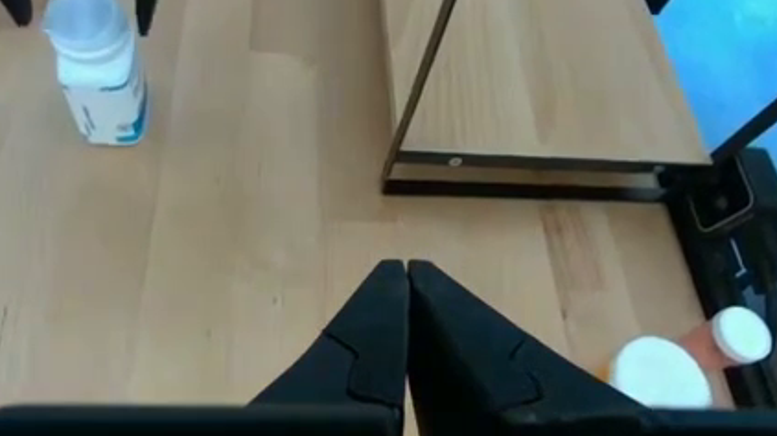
side shift to align with the white bottle near x=89, y=28: 14 cm to the left
wrist cam up-down from the gripper's centerline to the white bottle near x=89, y=28: 3 cm up
TCP to the white bottle near x=89, y=28 along tool axis: 21 cm
